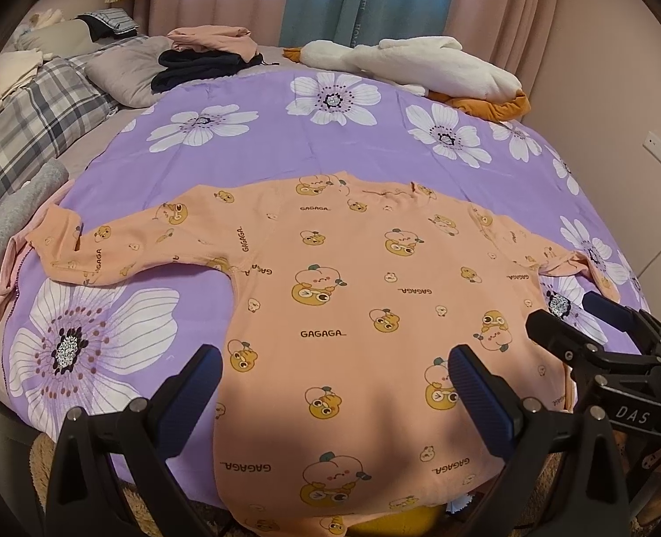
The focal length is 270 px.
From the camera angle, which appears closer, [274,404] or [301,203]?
[274,404]

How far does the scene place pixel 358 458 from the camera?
0.488 ft

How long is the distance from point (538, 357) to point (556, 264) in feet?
0.620

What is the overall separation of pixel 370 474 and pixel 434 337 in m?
0.125

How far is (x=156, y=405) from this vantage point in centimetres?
6.4

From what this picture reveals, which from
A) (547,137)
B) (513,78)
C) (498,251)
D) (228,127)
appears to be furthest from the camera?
(547,137)

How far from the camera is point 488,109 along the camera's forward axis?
59.8 centimetres

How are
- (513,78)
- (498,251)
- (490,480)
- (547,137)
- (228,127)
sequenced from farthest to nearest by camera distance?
(547,137)
(513,78)
(228,127)
(498,251)
(490,480)

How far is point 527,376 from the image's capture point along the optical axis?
0.193m

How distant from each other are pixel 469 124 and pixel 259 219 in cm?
66.4

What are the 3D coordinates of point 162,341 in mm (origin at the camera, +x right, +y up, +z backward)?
(-134, -58, -180)

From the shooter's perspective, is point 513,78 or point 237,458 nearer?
point 237,458

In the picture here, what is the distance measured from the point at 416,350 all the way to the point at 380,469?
10.0 cm

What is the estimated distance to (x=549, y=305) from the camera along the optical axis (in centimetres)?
26.8

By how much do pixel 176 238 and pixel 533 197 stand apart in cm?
67.8

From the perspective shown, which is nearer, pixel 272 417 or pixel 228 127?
pixel 272 417

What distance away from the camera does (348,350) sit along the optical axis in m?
0.200

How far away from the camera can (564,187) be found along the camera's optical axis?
1.926ft

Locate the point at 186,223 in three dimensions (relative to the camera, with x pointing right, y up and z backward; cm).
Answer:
(-16.1, 5.1, -26.8)

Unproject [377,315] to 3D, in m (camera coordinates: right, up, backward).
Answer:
(0.040, -0.039, -0.224)

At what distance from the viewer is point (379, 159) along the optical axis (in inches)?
16.88

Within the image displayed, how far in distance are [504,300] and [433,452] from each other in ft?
0.588

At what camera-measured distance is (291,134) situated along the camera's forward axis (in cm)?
46.0
